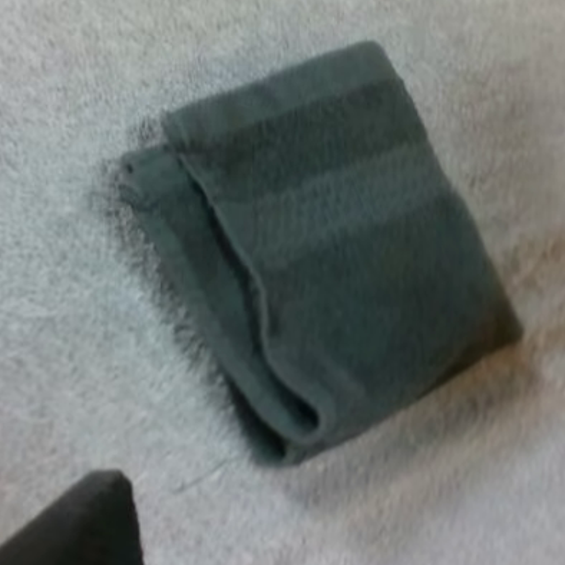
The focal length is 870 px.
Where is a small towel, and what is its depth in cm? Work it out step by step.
Position in the image: (297, 208)
Edges: (234, 90), (413, 399)
Size in pixels = sqrt((413 - 234)^2 + (399 - 90)^2) = 357 px
Physical size ≈ 14.3 cm
Distance = focal length * physical size / size in pixels = 870 * 14.3 / 357 = 34.8 cm
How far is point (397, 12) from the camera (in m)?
0.451
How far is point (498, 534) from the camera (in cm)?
38.3
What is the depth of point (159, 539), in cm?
30.4
